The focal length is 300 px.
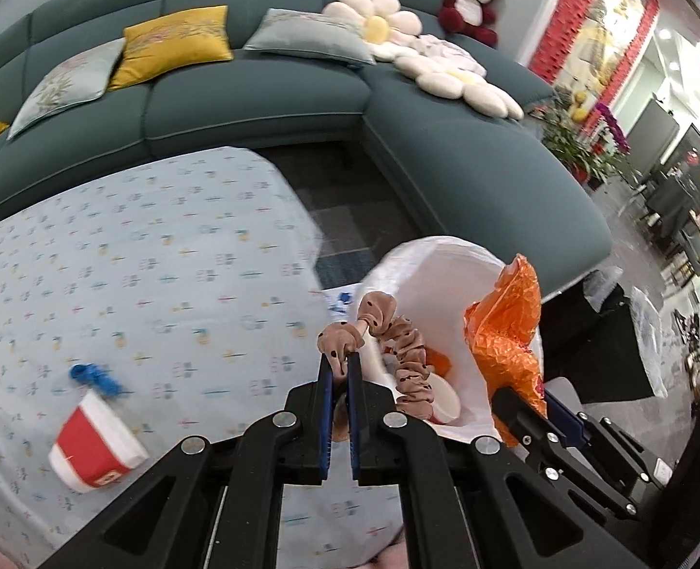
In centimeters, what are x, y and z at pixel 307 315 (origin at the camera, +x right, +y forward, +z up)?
(-4.3, 30.3, -3.1)

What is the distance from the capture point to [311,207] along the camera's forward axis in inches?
39.51

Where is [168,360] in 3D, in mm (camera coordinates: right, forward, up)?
(-175, 244, -74)

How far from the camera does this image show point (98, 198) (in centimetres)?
32.0

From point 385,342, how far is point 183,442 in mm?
107

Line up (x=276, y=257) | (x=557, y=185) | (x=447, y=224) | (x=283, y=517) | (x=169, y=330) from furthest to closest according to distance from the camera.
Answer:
1. (x=557, y=185)
2. (x=447, y=224)
3. (x=276, y=257)
4. (x=169, y=330)
5. (x=283, y=517)

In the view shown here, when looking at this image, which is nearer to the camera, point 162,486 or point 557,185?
point 162,486

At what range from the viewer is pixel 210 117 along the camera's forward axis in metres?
0.658

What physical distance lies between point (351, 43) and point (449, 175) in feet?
1.978

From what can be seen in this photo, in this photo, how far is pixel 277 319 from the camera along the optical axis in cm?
29.3

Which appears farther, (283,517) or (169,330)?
(169,330)

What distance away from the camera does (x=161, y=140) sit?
62.9 cm

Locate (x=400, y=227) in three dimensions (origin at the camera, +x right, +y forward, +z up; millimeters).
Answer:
(180, 1039, 201)

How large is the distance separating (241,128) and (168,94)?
257 millimetres

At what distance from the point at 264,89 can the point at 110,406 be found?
837 millimetres

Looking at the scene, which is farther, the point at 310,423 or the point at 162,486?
the point at 310,423

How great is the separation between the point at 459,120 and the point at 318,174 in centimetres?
58.2

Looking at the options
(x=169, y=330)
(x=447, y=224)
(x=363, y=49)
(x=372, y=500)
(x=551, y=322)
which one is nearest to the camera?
(x=372, y=500)

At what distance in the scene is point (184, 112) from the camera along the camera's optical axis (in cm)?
61.7

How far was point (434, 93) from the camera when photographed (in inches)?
30.83

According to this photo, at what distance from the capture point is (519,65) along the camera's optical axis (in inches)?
41.12

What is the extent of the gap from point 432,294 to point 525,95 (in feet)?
4.208

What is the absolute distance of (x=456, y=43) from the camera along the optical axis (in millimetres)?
1159
